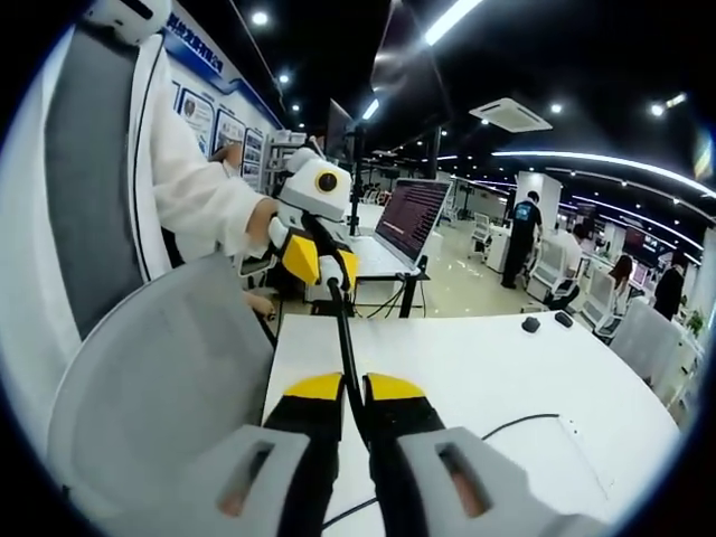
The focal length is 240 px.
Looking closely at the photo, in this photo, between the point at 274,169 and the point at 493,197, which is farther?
the point at 493,197

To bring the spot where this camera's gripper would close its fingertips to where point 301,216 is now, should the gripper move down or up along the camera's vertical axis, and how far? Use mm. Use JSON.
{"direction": "up", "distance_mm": 122}

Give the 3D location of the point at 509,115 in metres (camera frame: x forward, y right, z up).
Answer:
(2.206, 2.060, 2.099)

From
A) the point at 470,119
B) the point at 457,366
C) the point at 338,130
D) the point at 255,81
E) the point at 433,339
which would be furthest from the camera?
the point at 470,119

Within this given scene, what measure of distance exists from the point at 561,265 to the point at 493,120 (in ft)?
7.62

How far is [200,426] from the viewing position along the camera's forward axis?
20.6 cm

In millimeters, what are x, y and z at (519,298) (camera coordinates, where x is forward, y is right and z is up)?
(2806, 2317, -412)

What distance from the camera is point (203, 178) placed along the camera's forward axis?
298 millimetres

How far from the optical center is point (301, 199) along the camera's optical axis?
10.16 inches

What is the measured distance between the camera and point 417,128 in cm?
50.9

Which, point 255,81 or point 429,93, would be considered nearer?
point 429,93

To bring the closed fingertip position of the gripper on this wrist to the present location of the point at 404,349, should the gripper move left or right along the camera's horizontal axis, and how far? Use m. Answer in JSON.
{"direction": "right", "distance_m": 0.104}

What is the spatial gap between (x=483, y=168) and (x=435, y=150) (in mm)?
5649

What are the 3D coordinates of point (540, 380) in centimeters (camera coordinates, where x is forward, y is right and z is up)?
(40.8, 45.7, -27.9)

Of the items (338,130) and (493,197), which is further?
(493,197)

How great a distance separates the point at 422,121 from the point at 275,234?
46.6cm

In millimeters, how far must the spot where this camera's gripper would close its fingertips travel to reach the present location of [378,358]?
389

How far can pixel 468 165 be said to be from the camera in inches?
197.06

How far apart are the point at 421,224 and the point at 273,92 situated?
11.349 feet

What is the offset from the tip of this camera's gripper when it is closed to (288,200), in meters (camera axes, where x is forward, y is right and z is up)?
(0.132, -0.086, 0.141)

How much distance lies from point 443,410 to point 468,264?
4104 millimetres

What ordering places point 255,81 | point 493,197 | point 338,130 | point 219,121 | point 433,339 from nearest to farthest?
point 433,339 → point 338,130 → point 219,121 → point 255,81 → point 493,197

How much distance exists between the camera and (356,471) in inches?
9.40

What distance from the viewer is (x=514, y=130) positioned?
2.64 m

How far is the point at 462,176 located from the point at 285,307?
527.5 centimetres

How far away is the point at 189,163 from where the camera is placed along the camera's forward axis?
0.29 m

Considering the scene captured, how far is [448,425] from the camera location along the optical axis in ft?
1.06
